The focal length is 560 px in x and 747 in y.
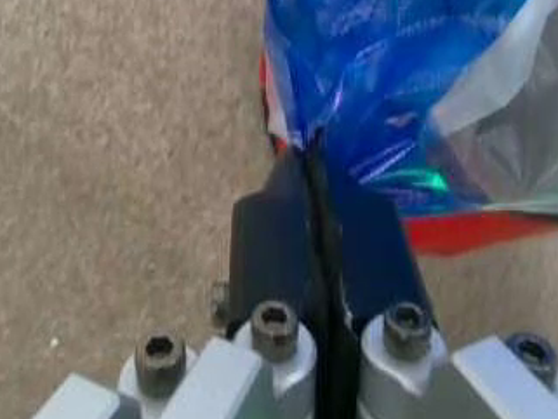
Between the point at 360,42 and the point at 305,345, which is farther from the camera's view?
the point at 360,42

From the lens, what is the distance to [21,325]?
306 millimetres

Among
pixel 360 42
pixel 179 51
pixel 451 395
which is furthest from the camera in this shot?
pixel 179 51

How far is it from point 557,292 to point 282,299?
417 millimetres

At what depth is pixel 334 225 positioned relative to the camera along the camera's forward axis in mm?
113

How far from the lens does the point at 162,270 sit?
13.48 inches

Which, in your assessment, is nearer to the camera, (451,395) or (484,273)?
(451,395)

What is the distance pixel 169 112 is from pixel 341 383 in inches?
11.30

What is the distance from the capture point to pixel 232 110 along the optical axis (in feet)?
1.25

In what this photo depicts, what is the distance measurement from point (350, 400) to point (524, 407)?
0.03 m

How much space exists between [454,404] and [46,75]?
0.32m

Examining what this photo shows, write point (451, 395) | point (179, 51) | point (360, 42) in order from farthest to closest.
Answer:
point (179, 51)
point (360, 42)
point (451, 395)

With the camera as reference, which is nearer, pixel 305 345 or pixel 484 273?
pixel 305 345

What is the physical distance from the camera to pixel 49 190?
0.32 metres

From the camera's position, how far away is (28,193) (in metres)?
0.32

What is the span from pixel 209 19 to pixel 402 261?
0.31 meters

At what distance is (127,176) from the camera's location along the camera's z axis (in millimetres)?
345

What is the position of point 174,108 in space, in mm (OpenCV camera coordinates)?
(-68, -50, 365)

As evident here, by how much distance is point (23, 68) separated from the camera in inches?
13.01

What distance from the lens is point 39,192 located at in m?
0.32

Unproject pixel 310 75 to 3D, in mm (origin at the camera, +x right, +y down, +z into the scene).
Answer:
(8, -25, 140)

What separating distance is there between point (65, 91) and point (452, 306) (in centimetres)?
28.6

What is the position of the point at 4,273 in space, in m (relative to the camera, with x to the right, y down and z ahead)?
(-0.152, 0.027, 0.307)
